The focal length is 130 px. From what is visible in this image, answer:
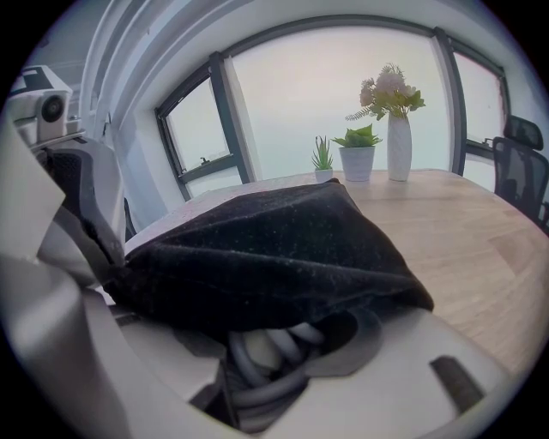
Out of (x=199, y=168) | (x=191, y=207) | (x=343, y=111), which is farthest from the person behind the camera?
(x=199, y=168)

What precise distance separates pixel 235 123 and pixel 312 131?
1.827 ft

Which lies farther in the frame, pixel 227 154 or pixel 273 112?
pixel 227 154

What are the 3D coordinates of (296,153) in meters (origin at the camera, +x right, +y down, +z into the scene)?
(0.135, -0.477, 0.878)

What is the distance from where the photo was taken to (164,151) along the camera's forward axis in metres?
1.07

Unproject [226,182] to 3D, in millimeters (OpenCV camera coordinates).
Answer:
(-469, -344, 1126)

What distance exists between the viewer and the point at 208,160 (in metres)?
1.11

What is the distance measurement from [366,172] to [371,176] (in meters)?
0.07

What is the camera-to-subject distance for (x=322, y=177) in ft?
1.14

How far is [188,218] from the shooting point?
39.5 centimetres

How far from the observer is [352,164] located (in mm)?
320

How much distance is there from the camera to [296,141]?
2.726 feet

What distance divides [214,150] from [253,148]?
39.5cm

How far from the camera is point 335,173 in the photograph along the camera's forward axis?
1.507 ft

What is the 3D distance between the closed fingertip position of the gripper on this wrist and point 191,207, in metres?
0.56

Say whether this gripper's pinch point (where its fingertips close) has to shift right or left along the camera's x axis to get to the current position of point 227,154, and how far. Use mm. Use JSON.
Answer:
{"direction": "left", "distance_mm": 427}

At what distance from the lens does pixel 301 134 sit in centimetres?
79.3

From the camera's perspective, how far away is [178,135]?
40.66 inches

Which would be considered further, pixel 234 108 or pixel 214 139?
pixel 214 139

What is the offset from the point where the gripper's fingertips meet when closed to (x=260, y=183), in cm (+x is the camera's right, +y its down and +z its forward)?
(-7.2, -21.3, 46.3)

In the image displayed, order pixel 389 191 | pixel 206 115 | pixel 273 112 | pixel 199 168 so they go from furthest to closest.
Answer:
pixel 199 168
pixel 206 115
pixel 273 112
pixel 389 191

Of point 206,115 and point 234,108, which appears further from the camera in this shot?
point 206,115

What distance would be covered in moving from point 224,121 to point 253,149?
1.024 ft

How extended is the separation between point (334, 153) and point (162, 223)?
104.6cm

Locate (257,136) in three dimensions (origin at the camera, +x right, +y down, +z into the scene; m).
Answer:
(-0.154, -0.635, 0.890)

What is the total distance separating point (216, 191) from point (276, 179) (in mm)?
356
